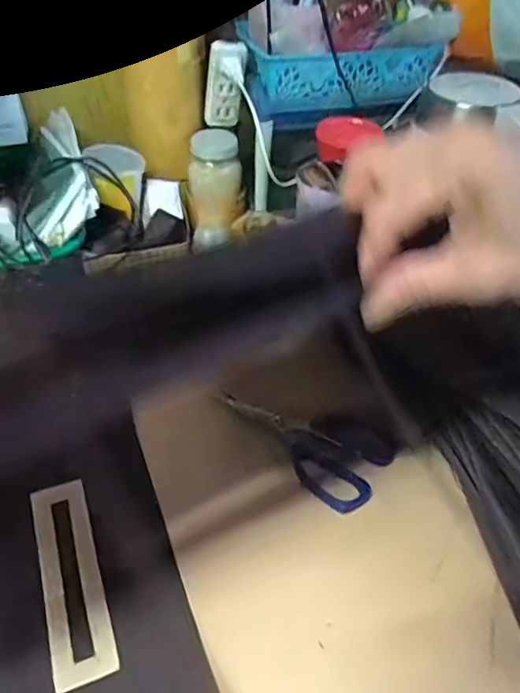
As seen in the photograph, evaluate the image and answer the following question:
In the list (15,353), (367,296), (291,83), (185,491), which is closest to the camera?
(367,296)

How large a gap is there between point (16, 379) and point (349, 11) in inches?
20.31

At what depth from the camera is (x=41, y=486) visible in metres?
0.47

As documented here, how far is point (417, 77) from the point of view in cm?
69.7

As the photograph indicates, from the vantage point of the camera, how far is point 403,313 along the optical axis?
0.25m

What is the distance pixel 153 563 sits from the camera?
42.1cm

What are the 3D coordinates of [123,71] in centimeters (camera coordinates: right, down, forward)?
(-17.2, -34.7, 68.5)

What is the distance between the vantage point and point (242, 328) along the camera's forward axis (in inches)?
22.53

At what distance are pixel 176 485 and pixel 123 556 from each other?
7.2 cm

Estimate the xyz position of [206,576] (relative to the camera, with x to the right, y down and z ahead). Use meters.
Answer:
(-0.041, 0.176, 0.416)

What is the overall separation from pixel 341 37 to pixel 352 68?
0.05 meters

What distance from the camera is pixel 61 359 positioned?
52.8 cm

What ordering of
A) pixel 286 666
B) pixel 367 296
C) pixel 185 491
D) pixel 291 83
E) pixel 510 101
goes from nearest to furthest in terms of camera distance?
pixel 367 296 < pixel 286 666 < pixel 185 491 < pixel 510 101 < pixel 291 83

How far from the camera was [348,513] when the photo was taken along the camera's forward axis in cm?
45.2

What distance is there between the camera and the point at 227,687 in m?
0.36

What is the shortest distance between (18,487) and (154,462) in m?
0.12

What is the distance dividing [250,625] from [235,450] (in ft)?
0.50

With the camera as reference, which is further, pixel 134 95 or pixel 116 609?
pixel 134 95

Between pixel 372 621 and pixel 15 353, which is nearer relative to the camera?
pixel 372 621

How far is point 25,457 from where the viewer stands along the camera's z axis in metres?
0.48

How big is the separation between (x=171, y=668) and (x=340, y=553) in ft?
0.49

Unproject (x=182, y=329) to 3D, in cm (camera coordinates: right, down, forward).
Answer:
(-8.1, -1.8, 56.8)

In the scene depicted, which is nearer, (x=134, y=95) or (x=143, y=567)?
(x=143, y=567)
